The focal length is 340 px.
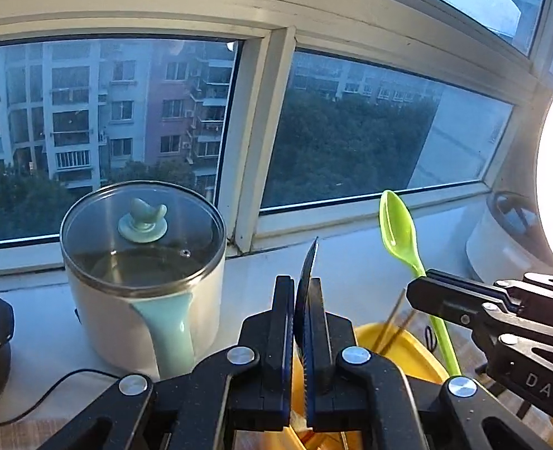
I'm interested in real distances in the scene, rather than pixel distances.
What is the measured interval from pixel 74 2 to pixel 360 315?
0.520 m

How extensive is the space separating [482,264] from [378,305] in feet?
0.725

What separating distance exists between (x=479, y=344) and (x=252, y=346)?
4.15 inches

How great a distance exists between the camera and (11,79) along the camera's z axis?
282 mm

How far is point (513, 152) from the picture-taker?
873mm

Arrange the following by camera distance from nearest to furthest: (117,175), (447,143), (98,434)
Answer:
(98,434)
(117,175)
(447,143)

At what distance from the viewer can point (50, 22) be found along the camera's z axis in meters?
0.241

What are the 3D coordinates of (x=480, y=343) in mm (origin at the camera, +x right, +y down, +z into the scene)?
(89, 54, 127)

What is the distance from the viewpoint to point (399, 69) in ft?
1.752

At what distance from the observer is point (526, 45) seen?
2.311 ft

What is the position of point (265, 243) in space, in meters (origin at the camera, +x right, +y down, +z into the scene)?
(-0.018, 0.030, 0.568)

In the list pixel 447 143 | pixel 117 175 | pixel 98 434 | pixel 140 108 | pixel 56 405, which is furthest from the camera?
pixel 447 143

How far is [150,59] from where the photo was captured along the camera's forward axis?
1.174ft

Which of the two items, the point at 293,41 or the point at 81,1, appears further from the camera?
the point at 293,41

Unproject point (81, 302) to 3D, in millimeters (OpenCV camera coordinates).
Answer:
(-183, 75, 280)

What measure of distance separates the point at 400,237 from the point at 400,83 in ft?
1.611

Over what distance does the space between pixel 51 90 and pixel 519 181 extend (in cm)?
115.2

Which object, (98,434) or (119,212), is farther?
(119,212)

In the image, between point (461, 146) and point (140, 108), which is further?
point (461, 146)

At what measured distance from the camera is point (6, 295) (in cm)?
35.5

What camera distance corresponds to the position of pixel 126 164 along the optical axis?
429mm

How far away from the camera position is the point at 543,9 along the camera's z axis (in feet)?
2.075

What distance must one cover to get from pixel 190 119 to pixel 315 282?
1.241 ft
